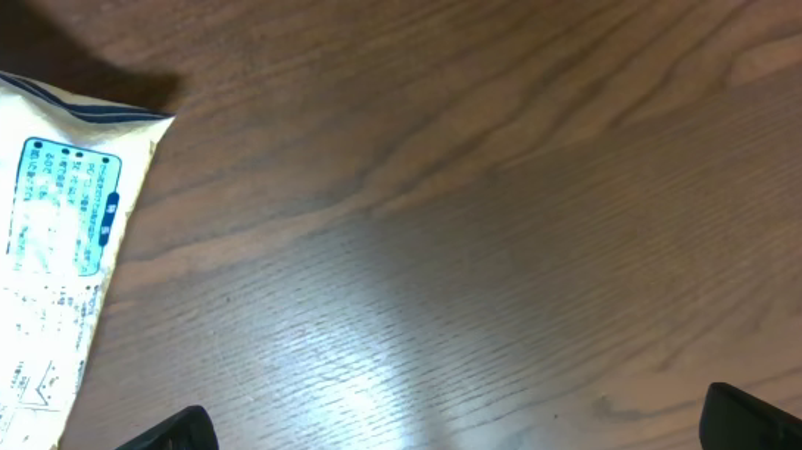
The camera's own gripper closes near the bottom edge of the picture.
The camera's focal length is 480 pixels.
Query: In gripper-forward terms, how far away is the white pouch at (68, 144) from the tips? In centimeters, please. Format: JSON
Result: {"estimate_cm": 12.5}
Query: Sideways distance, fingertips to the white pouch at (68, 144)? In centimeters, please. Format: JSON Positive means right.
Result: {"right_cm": -15.7}
